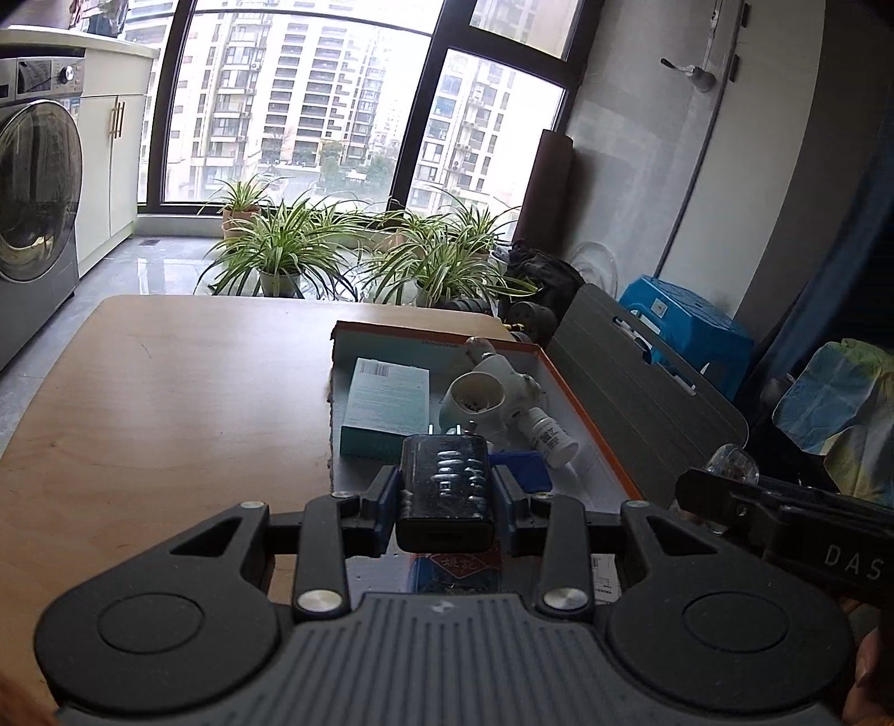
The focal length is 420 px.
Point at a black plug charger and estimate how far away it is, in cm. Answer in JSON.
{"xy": [446, 485], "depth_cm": 13.7}
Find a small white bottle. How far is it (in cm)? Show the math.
Pixel: (551, 433)
Edge pixels: (521, 413), (570, 461)
Size in pixels = sqrt((570 - 521)**2 + (461 - 413)**2) = 69 px
Physical size ~ 6.3 cm
Depth = focal length * physical size / size in pixels = 420 * 6.3 / 69 = 38.3 cm
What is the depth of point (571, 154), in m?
1.582
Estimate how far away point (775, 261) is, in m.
0.774
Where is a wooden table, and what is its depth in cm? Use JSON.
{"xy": [168, 402], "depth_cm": 30.6}
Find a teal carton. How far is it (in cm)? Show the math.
Pixel: (386, 405)
Edge pixels: (346, 404), (430, 421)
Size in pixels = sqrt((430 - 346)**2 + (421 - 404)**2) = 86 px
Physical size ~ 6.7 cm
Depth = focal length * physical size / size in pixels = 420 * 6.7 / 86 = 32.7 cm
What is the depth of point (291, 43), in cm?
125.9
